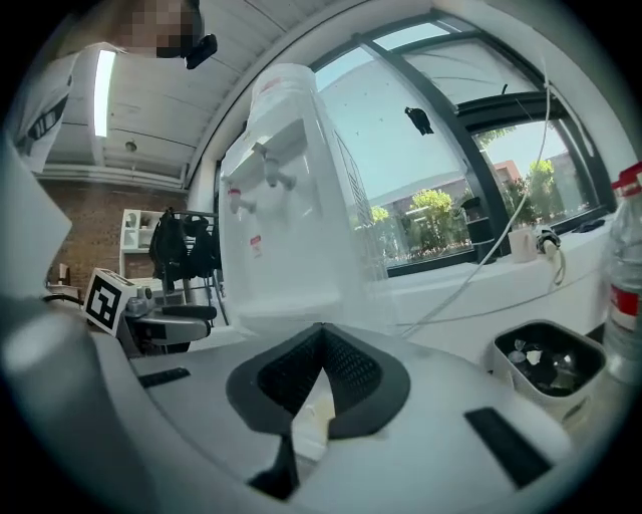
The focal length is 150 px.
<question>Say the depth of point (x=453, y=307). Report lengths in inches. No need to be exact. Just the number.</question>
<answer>12</answer>
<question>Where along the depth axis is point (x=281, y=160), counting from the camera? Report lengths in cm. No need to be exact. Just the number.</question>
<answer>26</answer>
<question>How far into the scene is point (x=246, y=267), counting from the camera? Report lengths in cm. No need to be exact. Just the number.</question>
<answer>30</answer>
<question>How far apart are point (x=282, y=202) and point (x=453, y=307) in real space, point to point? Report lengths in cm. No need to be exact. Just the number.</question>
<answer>49</answer>
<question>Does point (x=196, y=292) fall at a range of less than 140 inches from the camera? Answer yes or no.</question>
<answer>yes</answer>
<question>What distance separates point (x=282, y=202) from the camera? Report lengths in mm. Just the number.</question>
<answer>260</answer>
